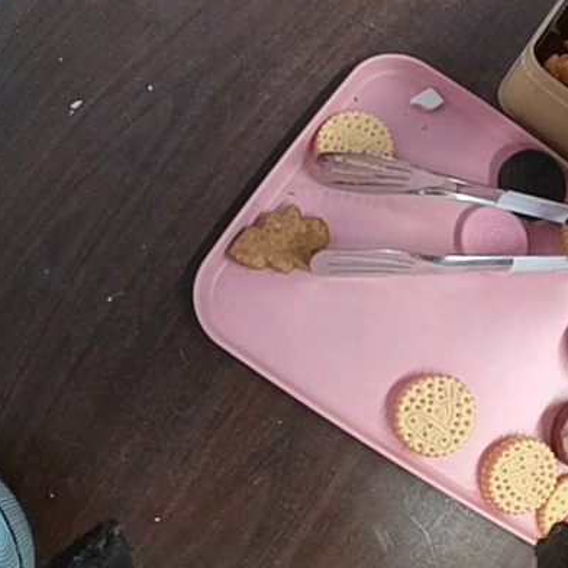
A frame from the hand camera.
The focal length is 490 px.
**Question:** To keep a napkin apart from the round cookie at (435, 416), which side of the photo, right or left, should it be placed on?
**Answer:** left

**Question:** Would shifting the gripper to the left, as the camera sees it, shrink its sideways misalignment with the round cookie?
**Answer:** no

